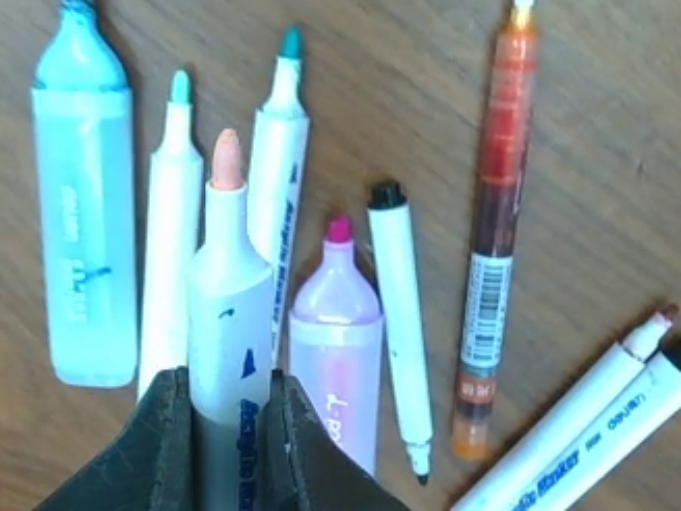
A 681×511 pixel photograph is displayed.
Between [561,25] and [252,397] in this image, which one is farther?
[561,25]

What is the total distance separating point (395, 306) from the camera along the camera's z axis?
0.681ft

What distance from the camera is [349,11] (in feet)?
0.63

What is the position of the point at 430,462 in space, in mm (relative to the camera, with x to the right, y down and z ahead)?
(25, 58, 233)

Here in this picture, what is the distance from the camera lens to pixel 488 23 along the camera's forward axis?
0.633ft

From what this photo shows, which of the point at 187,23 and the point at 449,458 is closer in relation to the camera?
the point at 187,23

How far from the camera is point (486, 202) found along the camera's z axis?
20.2 cm

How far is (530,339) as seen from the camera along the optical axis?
220 mm

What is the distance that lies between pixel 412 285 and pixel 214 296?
0.10 meters

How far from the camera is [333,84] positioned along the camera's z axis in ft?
0.65

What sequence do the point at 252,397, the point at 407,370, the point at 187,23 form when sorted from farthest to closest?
1. the point at 407,370
2. the point at 187,23
3. the point at 252,397

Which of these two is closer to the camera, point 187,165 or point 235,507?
point 235,507

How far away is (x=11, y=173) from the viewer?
0.20 m

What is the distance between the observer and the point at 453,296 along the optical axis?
0.709ft

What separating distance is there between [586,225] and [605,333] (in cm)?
3.0

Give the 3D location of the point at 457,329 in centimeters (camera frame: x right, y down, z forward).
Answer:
(3.0, 2.0, 21.9)

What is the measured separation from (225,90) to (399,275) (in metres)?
0.06

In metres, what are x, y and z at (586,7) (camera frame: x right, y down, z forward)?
(0.054, -0.055, 0.192)

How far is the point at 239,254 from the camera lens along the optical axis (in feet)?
0.37

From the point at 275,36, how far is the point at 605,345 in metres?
0.12

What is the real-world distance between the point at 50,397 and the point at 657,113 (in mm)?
175

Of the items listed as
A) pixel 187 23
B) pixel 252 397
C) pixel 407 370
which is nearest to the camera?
pixel 252 397

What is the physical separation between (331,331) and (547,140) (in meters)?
0.07
